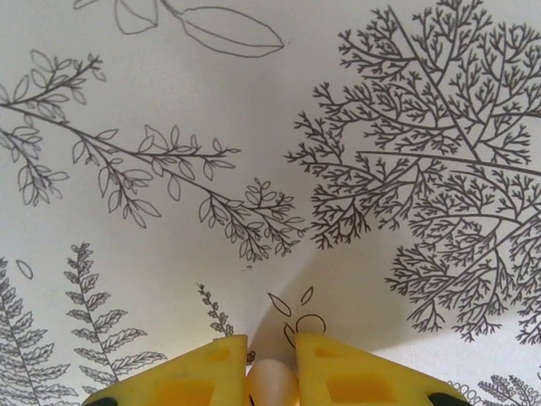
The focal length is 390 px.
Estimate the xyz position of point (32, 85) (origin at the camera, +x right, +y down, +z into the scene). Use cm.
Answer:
(-4.9, -2.4, 7.9)

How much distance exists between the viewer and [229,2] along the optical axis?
0.248 ft

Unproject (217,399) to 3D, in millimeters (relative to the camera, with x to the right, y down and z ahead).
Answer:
(-9, 32, 63)

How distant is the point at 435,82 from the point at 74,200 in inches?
3.19

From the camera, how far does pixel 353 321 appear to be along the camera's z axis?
0.093 meters

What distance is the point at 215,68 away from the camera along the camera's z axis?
0.079 metres

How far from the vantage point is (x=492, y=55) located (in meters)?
0.079

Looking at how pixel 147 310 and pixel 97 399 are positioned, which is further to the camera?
pixel 147 310

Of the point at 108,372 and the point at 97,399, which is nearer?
the point at 97,399

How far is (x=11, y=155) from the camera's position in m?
0.082

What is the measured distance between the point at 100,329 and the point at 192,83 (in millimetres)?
62

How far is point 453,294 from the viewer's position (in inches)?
3.61

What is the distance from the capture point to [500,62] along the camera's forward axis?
0.079 meters

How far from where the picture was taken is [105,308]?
91 mm
